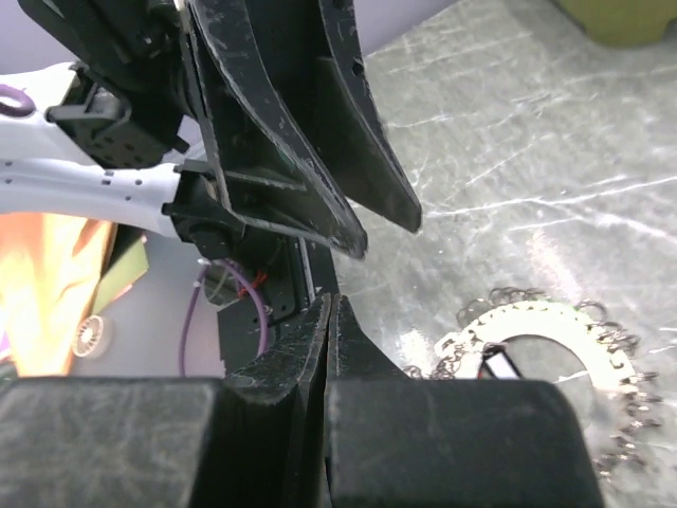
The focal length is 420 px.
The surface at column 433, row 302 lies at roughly 40.2 cm from the camera.
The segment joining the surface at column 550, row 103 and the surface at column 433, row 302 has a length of 24.6 cm.
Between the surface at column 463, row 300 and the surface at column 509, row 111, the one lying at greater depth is the surface at column 509, row 111.
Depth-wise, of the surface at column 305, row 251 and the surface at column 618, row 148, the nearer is the surface at column 618, row 148.
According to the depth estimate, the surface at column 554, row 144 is 41.3 cm from the camera.
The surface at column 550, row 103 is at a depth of 43.5 cm.
